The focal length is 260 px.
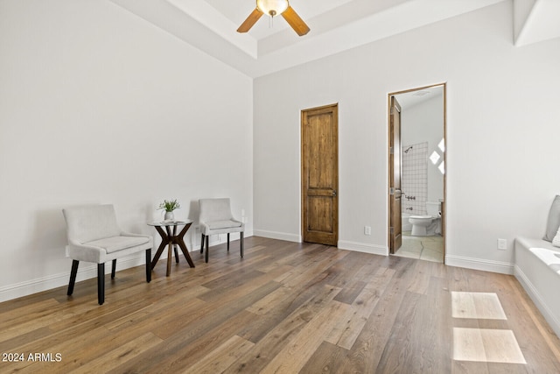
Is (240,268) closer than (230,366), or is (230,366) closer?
(230,366)

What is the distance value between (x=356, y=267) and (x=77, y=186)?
3370 millimetres

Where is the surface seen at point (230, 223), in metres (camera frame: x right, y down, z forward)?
(-0.72, 0.54, 3.82)

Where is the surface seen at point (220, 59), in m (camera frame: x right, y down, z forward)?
(-1.01, -2.18, 4.48)

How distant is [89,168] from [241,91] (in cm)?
299

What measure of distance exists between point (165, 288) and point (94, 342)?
2.93ft

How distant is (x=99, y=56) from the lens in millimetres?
3002

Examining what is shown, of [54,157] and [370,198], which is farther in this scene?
[370,198]

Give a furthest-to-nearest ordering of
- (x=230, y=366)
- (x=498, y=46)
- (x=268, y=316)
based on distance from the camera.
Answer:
(x=498, y=46) > (x=268, y=316) > (x=230, y=366)

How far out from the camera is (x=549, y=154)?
112 inches

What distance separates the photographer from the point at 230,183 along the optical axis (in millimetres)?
4758

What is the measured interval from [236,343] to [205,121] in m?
3.42

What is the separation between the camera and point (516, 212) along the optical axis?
3.01m

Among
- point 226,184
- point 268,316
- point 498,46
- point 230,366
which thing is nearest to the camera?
point 230,366

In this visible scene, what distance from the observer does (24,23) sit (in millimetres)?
2477

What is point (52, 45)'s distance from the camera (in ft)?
8.69

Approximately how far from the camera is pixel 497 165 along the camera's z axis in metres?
3.10

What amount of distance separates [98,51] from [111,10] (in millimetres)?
544

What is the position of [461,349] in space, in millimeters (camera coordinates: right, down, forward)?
(1187, 1059, 1716)

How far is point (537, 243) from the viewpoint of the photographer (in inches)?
105

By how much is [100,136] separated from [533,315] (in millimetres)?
4534

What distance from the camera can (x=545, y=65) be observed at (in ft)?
9.43

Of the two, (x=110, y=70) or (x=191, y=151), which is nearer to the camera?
(x=110, y=70)
